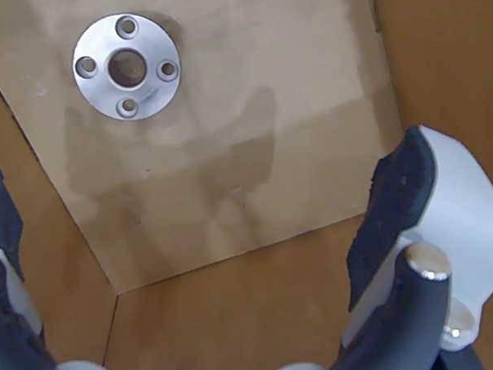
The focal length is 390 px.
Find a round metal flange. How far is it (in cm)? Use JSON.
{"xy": [124, 63], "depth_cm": 20.7}
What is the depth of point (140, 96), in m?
0.209
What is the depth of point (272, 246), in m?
0.268
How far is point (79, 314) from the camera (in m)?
0.227
